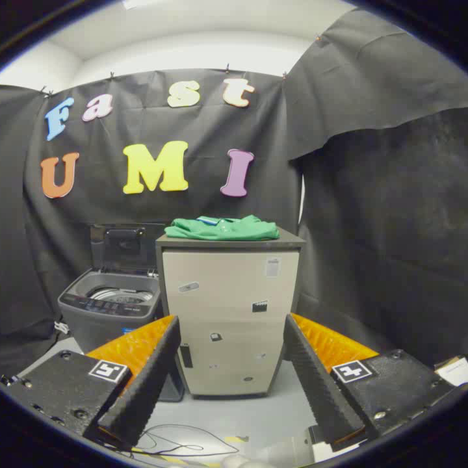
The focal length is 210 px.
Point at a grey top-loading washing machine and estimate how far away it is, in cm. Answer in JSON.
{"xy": [110, 305], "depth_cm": 53.4}
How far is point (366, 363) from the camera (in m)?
0.066
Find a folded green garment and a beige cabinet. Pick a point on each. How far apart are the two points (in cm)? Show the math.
Folded green garment: pixel (223, 229), depth ≈ 59.0 cm
Beige cabinet: pixel (230, 312), depth ≈ 56.3 cm
Difference in the image plane ≈ 27.3 cm
Depth difference = 59.0 − 56.3 = 2.7 cm
Straight-line distance = √(difference in the image plane² + depth difference²) = √(27.3² + 2.7²) = 27.4 cm
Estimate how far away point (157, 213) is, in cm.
106.2
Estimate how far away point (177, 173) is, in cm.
103.3
